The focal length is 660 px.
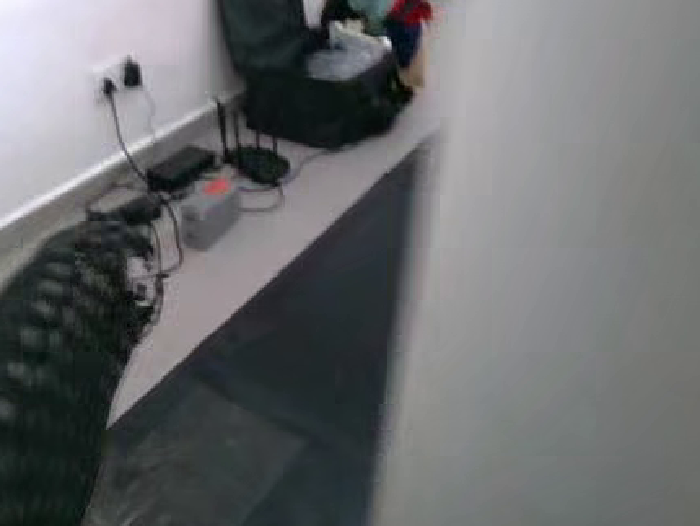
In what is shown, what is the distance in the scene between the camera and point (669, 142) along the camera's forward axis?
75 millimetres

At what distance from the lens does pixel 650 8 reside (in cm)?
8.0

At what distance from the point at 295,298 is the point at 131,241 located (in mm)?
210

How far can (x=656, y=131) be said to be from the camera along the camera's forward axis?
0.270 ft

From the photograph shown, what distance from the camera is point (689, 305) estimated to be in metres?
0.06

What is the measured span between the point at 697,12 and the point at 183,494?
0.21 meters

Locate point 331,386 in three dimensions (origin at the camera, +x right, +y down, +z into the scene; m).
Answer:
(-0.008, 0.051, 0.273)

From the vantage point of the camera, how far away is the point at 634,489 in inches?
2.65

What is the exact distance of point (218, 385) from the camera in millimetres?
269

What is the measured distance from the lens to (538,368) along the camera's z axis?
0.211 feet

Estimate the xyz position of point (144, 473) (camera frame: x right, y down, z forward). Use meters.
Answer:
(-0.076, 0.077, 0.237)

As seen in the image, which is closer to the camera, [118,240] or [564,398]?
[564,398]

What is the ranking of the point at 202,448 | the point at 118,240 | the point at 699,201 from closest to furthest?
the point at 699,201 → the point at 118,240 → the point at 202,448

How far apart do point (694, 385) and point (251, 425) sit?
8.35 inches

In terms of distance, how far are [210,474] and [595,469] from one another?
19.4cm

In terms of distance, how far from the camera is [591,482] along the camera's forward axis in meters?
0.07

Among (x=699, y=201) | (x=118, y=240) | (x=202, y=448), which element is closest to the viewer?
(x=699, y=201)

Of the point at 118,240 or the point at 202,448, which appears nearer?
the point at 118,240

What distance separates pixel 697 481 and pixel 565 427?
0.01 metres

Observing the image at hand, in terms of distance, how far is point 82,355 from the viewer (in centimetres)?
7.2

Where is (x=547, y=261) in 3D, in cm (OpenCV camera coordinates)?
(1.8, 0.0, 6.2)

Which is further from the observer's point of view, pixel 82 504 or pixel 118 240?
pixel 118 240
